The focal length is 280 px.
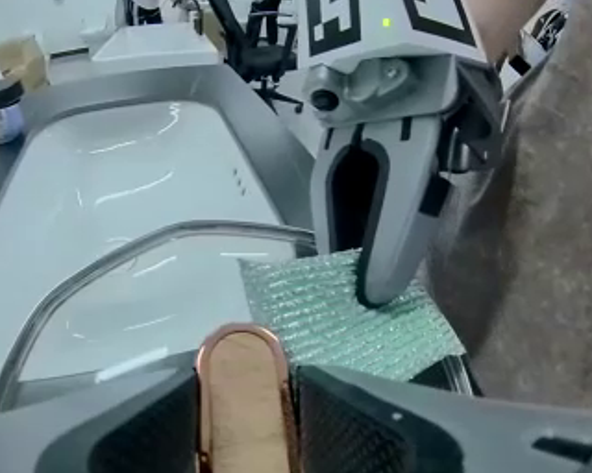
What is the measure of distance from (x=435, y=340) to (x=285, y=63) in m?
1.970

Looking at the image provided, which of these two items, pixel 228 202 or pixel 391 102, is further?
pixel 228 202

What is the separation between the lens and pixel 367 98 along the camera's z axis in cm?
14.3

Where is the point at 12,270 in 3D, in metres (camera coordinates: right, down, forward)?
(-0.243, 0.031, 0.166)

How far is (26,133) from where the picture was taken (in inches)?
11.71

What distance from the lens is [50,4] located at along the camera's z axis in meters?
2.373

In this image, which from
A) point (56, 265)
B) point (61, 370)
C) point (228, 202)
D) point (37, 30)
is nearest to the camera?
point (61, 370)

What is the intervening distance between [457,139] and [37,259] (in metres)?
0.325

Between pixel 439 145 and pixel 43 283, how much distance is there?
0.296 meters

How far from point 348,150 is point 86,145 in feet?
1.210

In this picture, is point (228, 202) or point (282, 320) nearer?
point (282, 320)

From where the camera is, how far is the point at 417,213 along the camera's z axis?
13.5cm

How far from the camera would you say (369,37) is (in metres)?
0.116

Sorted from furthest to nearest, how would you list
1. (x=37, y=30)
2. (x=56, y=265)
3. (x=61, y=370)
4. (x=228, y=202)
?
(x=37, y=30) → (x=228, y=202) → (x=56, y=265) → (x=61, y=370)

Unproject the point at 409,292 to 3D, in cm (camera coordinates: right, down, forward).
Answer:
(7.2, 3.5, 17.1)

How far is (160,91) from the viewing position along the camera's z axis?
44.3 centimetres

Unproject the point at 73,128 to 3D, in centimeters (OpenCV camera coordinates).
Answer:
(-34.6, -17.5, 33.8)

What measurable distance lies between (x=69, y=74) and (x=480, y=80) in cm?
418.4

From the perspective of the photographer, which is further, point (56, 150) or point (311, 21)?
point (56, 150)

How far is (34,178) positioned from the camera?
0.804 ft

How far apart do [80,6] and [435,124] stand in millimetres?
5249

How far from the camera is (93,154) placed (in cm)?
30.9

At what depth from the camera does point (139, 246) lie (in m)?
0.191
